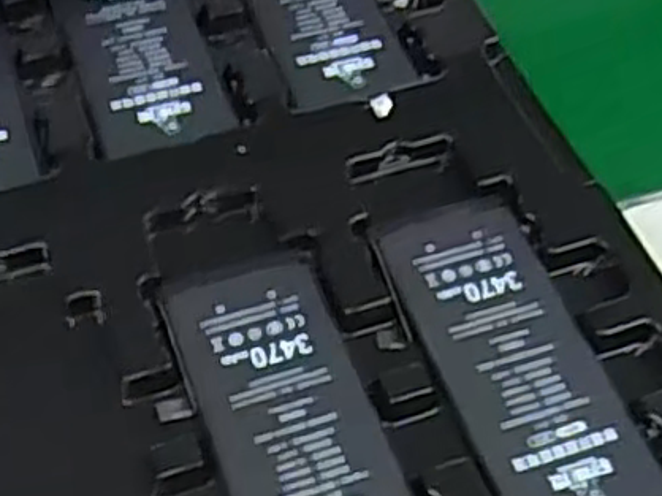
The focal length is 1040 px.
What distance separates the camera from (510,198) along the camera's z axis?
1.023 feet

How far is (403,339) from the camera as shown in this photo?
28.5 centimetres

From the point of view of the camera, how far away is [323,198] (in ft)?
1.002

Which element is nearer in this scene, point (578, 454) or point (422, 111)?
point (578, 454)

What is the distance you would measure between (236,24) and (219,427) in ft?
0.479

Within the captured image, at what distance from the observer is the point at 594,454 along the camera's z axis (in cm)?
27.0

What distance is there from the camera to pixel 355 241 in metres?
0.298

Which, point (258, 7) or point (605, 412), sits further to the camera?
point (258, 7)

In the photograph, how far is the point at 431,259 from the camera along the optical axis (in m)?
0.299

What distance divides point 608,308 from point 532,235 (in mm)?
30

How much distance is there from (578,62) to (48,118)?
725mm

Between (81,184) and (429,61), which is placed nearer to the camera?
(81,184)

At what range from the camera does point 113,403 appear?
0.877ft

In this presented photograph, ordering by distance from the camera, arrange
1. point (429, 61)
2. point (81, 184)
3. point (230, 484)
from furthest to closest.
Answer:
point (429, 61), point (81, 184), point (230, 484)

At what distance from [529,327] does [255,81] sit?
0.383 feet

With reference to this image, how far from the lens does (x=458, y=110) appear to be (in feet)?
1.078

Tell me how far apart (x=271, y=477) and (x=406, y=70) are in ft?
0.475

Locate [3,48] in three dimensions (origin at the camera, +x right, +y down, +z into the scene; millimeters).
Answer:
(-106, -65, 332)

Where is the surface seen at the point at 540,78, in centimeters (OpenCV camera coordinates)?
(19.5, -15.7, 98.4)

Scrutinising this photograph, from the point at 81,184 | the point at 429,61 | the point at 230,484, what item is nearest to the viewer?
the point at 230,484

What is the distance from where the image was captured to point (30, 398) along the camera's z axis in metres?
0.266

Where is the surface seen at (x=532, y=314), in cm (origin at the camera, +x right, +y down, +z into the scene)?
(5.6, 1.8, 29.2)

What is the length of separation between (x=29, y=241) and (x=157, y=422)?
0.066 meters
